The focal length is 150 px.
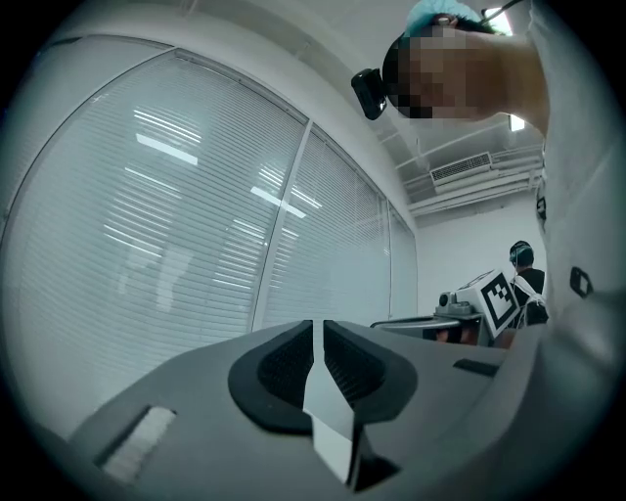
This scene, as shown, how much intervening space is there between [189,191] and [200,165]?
111mm

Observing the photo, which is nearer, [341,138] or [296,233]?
[296,233]

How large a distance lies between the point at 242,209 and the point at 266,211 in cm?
9.9

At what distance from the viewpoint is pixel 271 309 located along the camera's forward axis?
1.689 ft

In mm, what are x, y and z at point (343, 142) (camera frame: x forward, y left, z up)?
(1061, -261, 903)

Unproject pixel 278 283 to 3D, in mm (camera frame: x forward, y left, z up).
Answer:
(552, 132, -127)

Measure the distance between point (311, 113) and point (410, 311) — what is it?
7.044ft

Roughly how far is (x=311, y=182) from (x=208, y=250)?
60.6 centimetres

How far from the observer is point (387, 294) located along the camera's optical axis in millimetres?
1102

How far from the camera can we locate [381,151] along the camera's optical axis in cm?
170.4

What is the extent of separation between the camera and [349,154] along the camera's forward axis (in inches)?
40.99

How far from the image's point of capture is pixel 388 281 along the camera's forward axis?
1.147 metres

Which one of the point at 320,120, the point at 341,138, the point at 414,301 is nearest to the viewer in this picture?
the point at 320,120

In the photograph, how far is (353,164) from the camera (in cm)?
110.3

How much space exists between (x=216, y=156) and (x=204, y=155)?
0.149 ft

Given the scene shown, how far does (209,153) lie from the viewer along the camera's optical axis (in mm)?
437

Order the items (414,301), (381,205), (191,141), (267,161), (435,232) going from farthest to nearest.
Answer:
(435,232) → (414,301) → (381,205) → (267,161) → (191,141)

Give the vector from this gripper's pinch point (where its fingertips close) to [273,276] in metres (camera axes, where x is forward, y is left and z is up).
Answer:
(0.434, 0.156, -0.046)

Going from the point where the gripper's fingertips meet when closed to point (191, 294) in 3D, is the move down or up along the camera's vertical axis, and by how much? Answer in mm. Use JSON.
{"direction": "down", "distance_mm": 78}

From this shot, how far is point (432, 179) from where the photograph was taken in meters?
1.520

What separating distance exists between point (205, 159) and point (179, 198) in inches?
7.14

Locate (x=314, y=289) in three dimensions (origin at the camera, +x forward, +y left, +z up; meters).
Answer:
(0.658, -0.009, -0.177)

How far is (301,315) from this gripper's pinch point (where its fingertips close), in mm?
532

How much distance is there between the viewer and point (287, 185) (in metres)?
0.613

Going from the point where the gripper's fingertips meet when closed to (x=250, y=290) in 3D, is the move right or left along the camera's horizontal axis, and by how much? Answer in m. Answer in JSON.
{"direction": "left", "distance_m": 0.224}

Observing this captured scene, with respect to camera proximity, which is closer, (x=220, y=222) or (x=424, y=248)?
(x=220, y=222)

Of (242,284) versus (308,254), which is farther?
(308,254)
